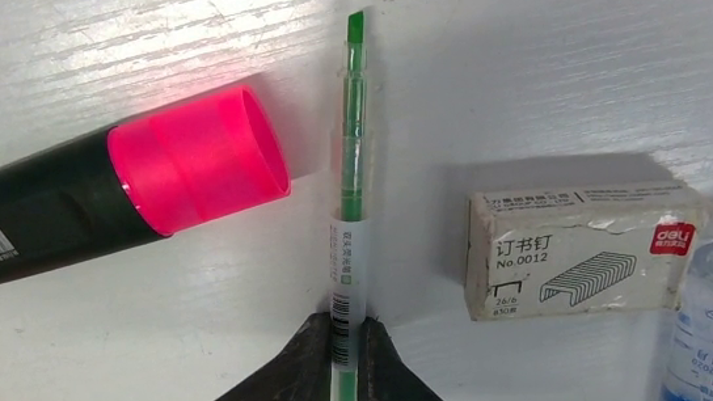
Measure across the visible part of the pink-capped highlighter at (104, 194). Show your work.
Actual span ≈ 2.6 cm
Endpoints: (85, 136), (123, 248)
Span in the image = √((123 - 85)² + (248 - 136)²) = 118 px
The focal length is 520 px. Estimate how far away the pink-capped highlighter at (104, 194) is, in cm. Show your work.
Distance from the camera = focal length × actual span / span in the image = 520 × 2.6 / 118 = 11.5 cm
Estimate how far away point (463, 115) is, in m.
0.119
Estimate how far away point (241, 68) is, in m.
0.113
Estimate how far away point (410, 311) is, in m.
0.147
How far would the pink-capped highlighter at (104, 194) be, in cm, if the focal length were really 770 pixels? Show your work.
Distance from the camera = focal length × actual span / span in the image = 770 × 2.6 / 118 = 17.0 cm
